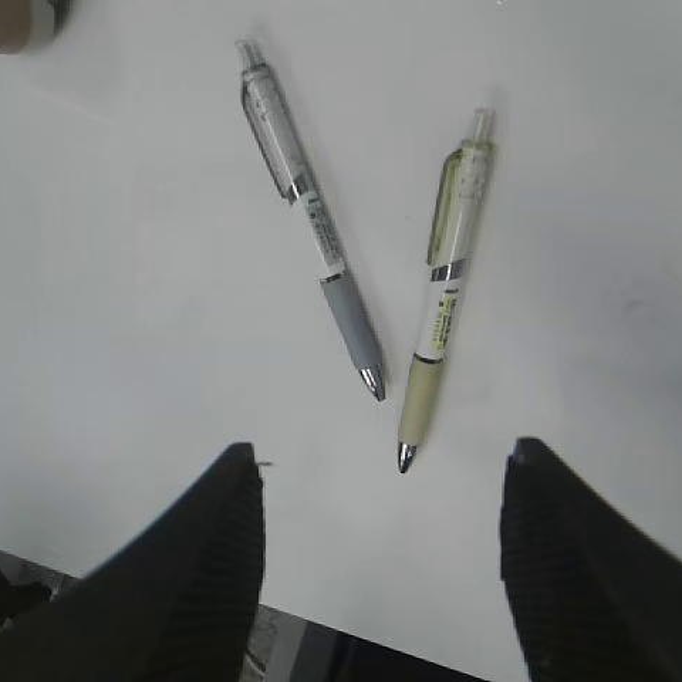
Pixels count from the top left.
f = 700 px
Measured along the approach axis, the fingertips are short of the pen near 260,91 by 17.5 centimeters.
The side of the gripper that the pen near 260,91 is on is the left.
